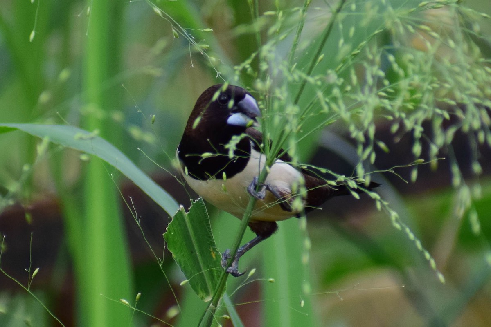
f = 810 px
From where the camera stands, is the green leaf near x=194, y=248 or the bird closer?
green leaf

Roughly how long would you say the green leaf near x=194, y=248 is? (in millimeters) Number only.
37

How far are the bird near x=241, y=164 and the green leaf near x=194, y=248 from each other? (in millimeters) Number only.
80

